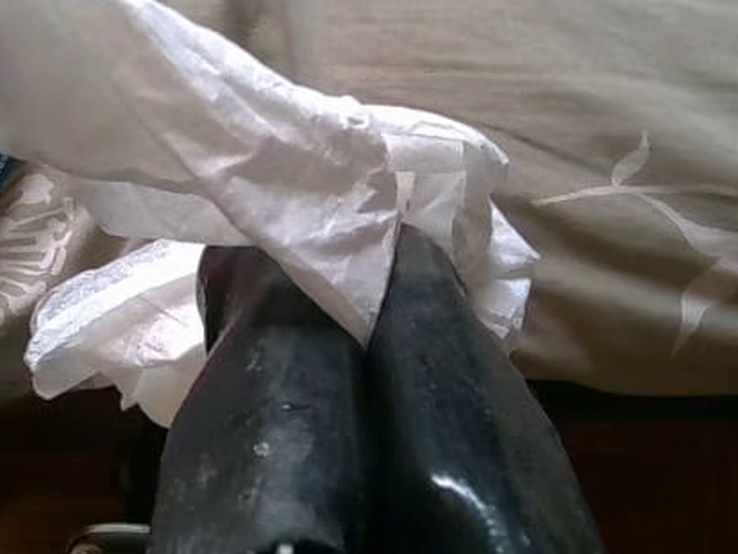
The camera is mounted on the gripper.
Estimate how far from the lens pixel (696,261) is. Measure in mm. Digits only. 246
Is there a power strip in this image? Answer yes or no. no
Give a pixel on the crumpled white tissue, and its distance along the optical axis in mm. (150,92), 63 mm
